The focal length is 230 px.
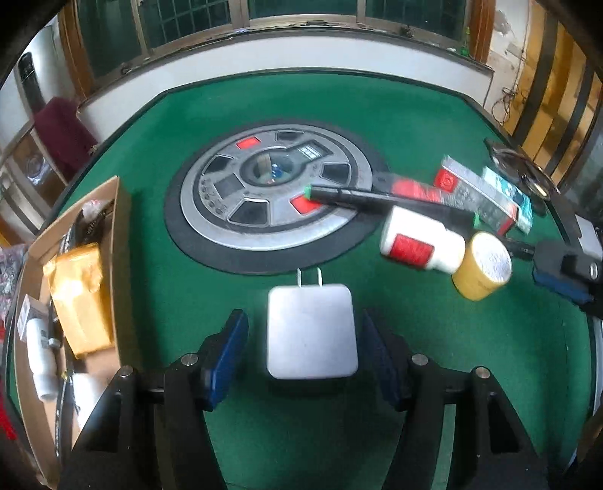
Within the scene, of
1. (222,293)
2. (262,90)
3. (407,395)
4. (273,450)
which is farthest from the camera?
(262,90)

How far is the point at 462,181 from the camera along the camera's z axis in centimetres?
16.6

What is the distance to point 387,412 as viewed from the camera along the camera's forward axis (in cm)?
10.7

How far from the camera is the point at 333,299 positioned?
0.396 feet

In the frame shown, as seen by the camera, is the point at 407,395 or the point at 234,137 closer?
the point at 407,395

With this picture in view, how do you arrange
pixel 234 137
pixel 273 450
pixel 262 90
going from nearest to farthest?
pixel 273 450 → pixel 234 137 → pixel 262 90

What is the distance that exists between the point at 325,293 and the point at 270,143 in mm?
196

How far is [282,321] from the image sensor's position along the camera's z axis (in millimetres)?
116

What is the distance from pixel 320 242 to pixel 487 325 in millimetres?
146

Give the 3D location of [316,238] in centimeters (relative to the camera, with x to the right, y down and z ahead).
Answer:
(1.1, -1.3, 17.0)

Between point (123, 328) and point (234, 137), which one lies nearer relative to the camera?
point (123, 328)

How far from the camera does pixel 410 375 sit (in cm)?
6.9

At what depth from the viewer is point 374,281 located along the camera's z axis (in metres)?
0.15

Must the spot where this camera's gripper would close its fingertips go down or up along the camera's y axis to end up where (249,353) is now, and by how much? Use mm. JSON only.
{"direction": "down", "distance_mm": 24}

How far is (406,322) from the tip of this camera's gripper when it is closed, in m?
0.07

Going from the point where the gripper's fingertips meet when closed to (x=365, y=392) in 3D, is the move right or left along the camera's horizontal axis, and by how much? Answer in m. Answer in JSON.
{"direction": "right", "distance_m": 0.037}

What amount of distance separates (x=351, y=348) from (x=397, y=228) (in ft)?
0.26

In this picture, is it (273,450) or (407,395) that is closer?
(407,395)

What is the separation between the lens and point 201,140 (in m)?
0.26

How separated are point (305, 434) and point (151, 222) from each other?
21.7cm

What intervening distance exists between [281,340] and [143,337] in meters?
0.11

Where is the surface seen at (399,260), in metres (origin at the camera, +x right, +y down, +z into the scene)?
(0.066, 0.003, 0.148)

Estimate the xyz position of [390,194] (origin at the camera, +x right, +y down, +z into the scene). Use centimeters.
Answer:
(7.0, -4.9, 17.1)

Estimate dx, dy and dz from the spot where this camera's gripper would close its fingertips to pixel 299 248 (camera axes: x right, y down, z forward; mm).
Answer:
(-1, -40, 36)

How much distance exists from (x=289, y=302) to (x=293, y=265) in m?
0.04

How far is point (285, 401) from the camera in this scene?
0.375 ft

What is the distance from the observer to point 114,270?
0.404ft
